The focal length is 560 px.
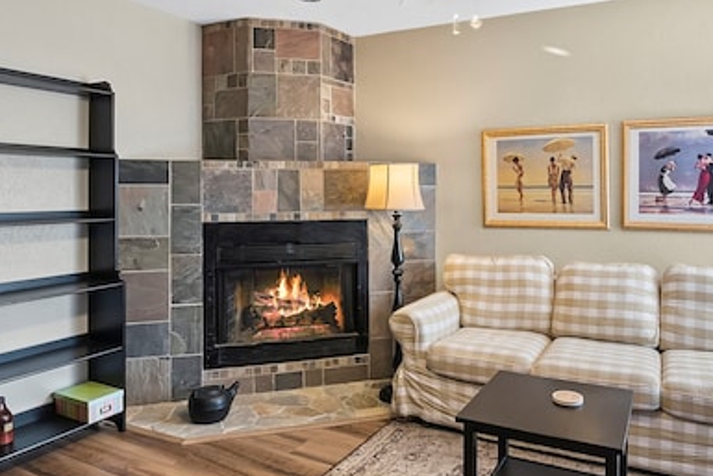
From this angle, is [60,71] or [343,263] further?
[343,263]

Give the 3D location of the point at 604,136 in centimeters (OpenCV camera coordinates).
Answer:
(159, -66, 342)

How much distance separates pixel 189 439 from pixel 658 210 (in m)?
3.02

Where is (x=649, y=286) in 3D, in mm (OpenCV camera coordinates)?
(1689, 272, 3134)

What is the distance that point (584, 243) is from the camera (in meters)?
3.57

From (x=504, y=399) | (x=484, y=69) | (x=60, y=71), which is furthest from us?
(x=484, y=69)

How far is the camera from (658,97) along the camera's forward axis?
10.7 feet

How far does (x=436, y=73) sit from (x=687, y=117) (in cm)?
170

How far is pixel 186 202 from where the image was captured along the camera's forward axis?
3.57 m

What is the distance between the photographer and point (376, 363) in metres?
3.97

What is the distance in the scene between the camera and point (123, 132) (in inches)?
141

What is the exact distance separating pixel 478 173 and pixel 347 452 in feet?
6.61

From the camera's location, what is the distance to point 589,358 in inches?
111

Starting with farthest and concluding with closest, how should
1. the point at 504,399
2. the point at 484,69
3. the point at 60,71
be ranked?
the point at 484,69 > the point at 60,71 > the point at 504,399

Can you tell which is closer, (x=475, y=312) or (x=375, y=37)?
(x=475, y=312)

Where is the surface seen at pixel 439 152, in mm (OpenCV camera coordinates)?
(619, -636, 4029)

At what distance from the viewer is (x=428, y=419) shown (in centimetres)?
322

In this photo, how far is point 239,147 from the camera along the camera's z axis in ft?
13.0

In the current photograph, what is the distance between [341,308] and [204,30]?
2.23m

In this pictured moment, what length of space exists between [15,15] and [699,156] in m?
3.90

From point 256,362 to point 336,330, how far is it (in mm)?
568

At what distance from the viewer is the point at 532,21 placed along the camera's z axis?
3.58 meters

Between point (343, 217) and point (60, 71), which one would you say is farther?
point (343, 217)
